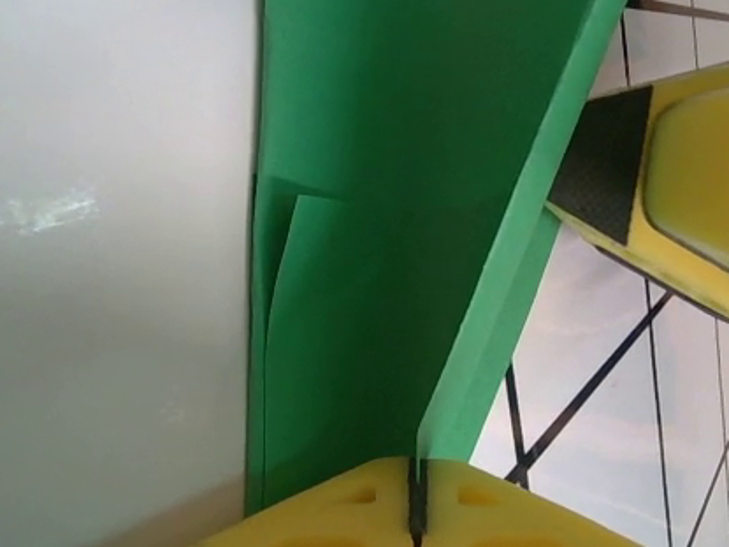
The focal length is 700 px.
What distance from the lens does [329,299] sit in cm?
9.1

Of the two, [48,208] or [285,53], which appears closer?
[48,208]

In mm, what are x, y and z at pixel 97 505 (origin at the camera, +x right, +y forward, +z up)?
(-27, 72, -23)

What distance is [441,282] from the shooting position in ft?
0.292

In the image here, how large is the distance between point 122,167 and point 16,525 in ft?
0.116

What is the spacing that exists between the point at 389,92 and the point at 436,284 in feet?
0.085

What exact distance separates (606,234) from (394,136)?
52mm

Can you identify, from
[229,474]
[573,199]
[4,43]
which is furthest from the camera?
[573,199]

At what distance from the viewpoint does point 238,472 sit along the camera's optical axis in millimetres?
87

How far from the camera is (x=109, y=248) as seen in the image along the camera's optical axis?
73 mm

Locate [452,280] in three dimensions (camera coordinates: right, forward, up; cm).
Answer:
(1.1, 8.8, -0.1)

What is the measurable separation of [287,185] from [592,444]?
0.129 meters

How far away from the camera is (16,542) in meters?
0.066

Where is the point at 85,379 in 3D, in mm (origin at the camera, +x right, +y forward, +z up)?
(-27, 71, -10)

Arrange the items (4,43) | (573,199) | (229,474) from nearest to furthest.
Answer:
(4,43), (229,474), (573,199)

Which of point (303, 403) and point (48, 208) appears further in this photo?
point (303, 403)

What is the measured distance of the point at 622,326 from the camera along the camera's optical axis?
20.1cm

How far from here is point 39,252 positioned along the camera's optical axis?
0.220 ft

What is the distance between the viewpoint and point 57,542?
0.069 meters

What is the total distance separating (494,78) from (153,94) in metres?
0.041

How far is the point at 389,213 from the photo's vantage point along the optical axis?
3.60 inches

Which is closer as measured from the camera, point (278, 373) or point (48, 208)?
point (48, 208)
